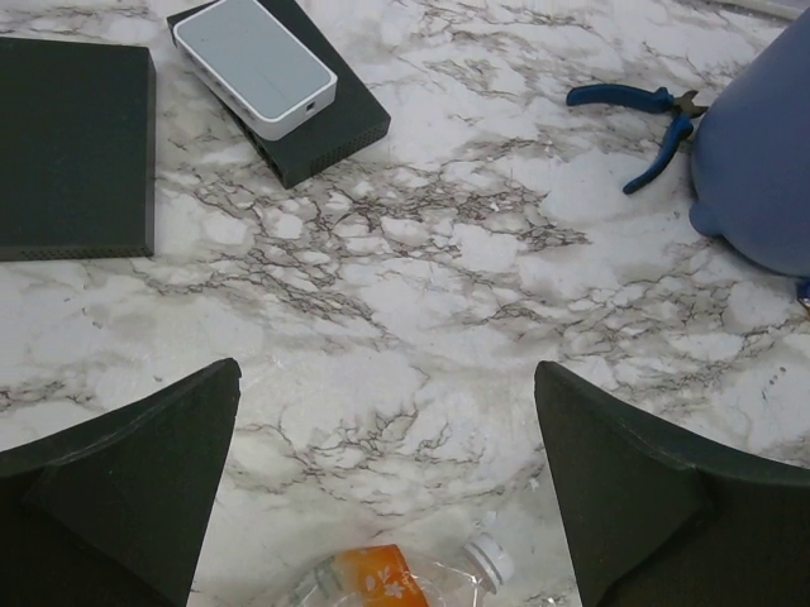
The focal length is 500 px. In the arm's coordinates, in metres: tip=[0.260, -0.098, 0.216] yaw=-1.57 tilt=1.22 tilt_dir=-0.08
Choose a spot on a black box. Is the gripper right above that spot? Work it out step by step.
Black box: pixel (77, 100)
Going straight down, the gripper lands at: (331, 434)
Error right in the image ≈ -0.189 m
Error up in the image ≈ 0.216 m
Image right, in the arm's axes = (cos(yaw), sin(yaw)) = (cos(-1.57), sin(-1.57)) = (0.001, -1.000)
Image up, in the arm's axes = (-sin(yaw), cos(yaw)) = (1.000, 0.001)
Move = error right × image right + error up × image up = -0.189 × (0.001, -1.000) + 0.216 × (1.000, 0.001) = (0.216, 0.189) m
Goal = tip + move = (0.260, -0.098) + (0.216, 0.189) = (0.476, 0.091) m
Length of the move = √(0.216² + 0.189²) = 0.287 m
Lined up (within 0.02 m)? 0.287 ≥ 0.02, so no
